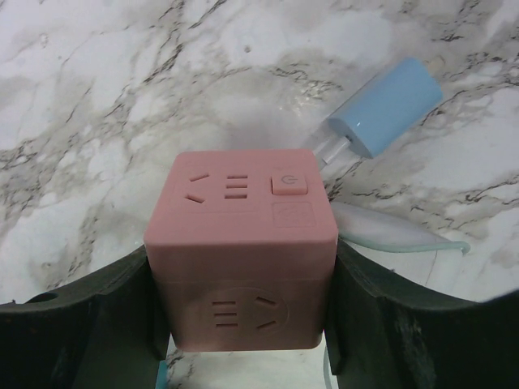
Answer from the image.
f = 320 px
In the real world, how wide is the pink plug (centimetres)?
5.6cm
How far does the camera sit from the pink plug (centimetres)?
9.2cm
